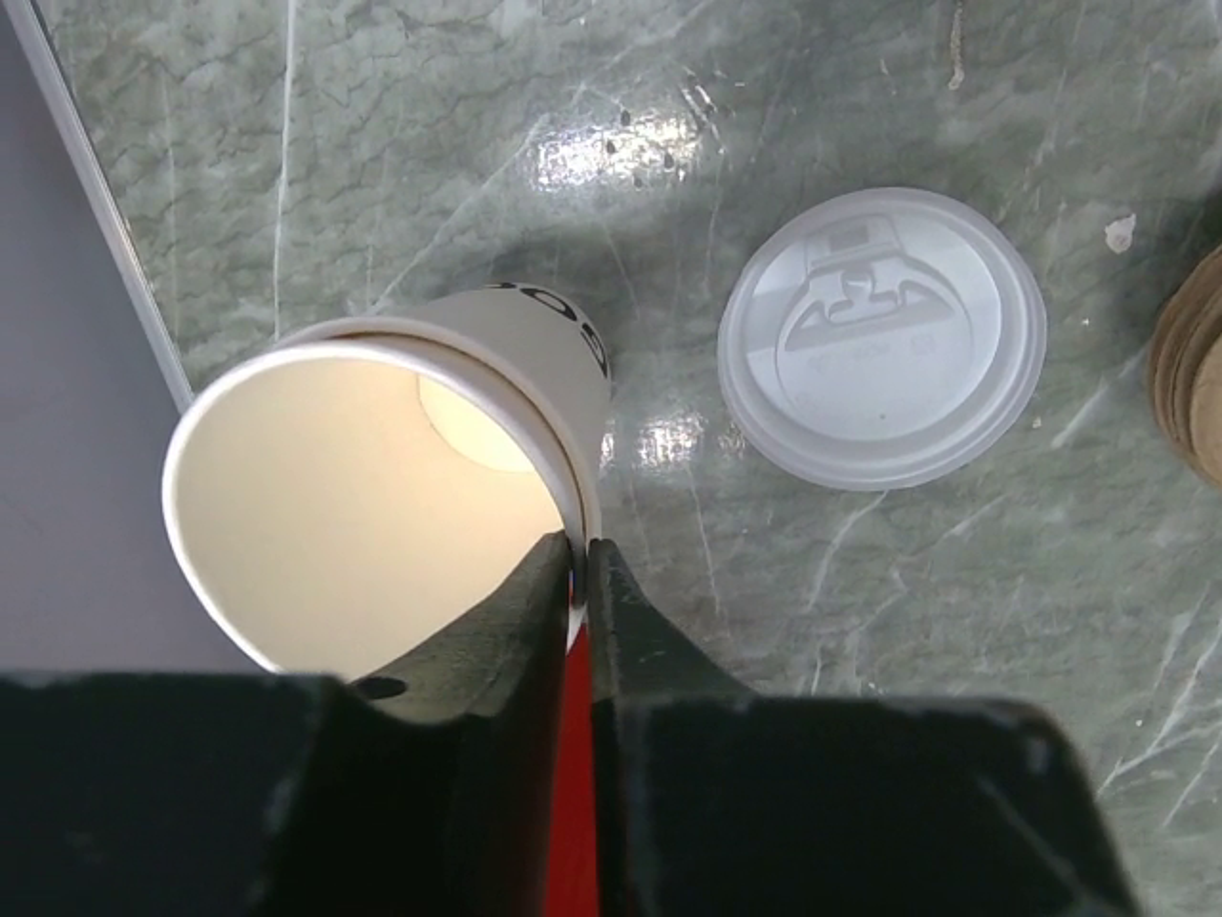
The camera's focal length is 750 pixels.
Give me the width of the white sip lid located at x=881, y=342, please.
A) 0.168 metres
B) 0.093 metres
B) 0.093 metres
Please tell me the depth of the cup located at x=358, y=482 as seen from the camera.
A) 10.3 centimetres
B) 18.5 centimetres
B) 18.5 centimetres
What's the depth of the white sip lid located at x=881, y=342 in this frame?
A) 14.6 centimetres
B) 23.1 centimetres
B) 23.1 centimetres
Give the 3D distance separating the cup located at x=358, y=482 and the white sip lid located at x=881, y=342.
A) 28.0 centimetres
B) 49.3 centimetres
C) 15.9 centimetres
C) 15.9 centimetres
